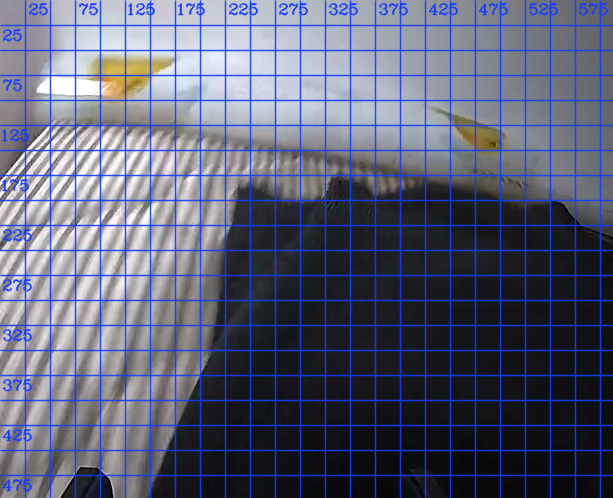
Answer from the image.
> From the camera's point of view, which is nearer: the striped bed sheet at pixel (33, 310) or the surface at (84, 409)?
the surface at (84, 409)
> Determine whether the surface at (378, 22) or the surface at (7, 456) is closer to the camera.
the surface at (7, 456)
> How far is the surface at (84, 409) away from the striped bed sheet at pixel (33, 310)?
roughly 5.3 cm
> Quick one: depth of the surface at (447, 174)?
roughly 33.2 cm
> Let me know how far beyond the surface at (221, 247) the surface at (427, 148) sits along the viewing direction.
roughly 9.9 cm
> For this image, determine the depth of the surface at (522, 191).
roughly 33.6 cm
